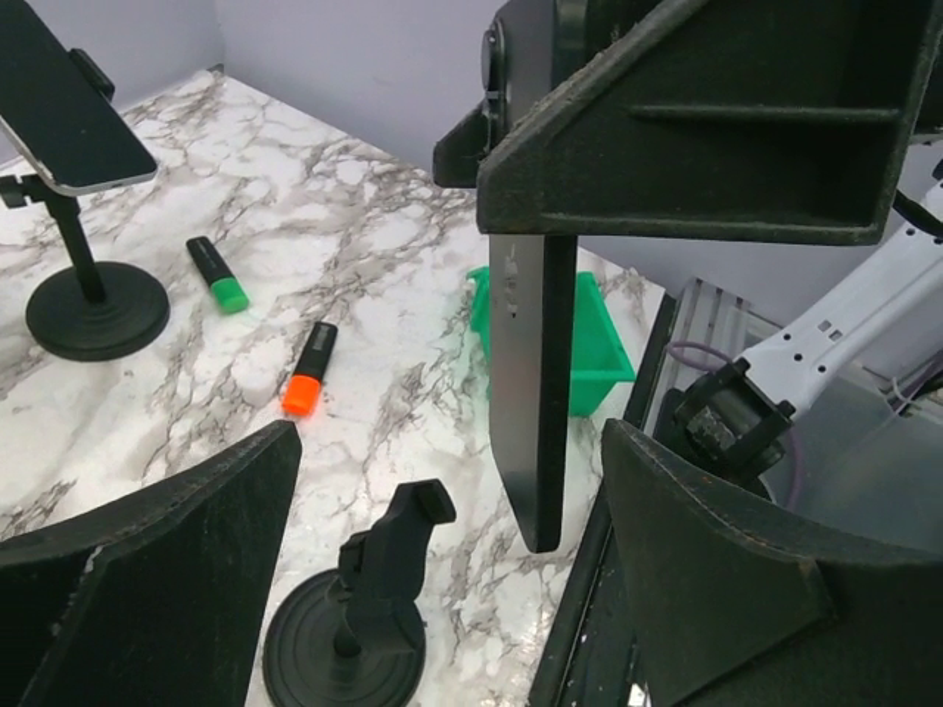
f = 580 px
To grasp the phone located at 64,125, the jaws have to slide left.
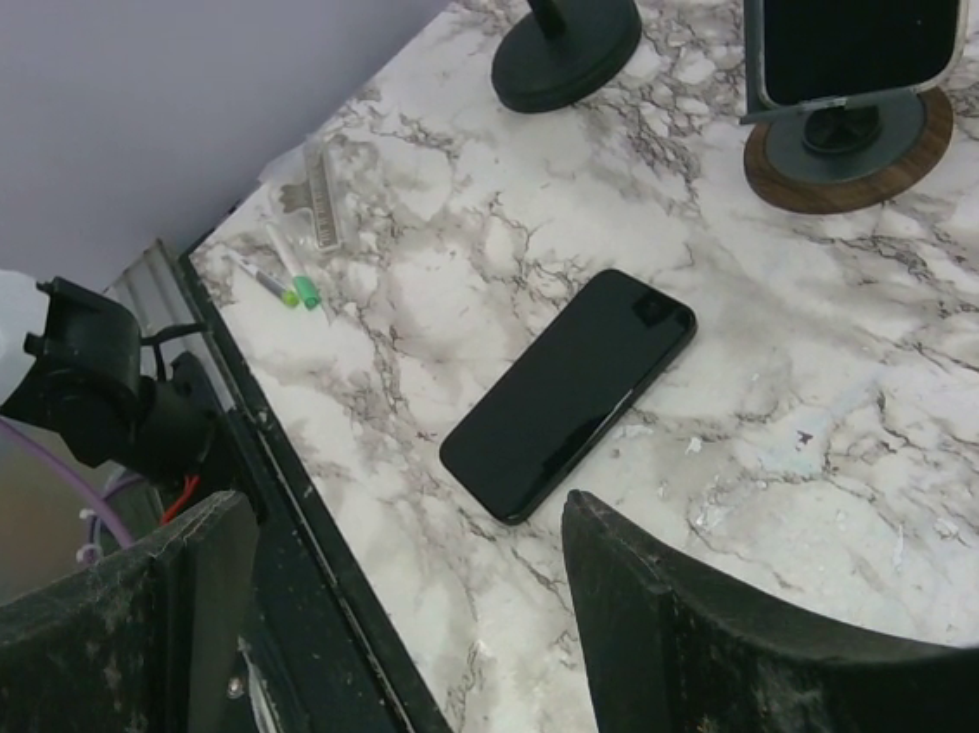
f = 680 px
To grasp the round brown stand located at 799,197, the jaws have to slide right.
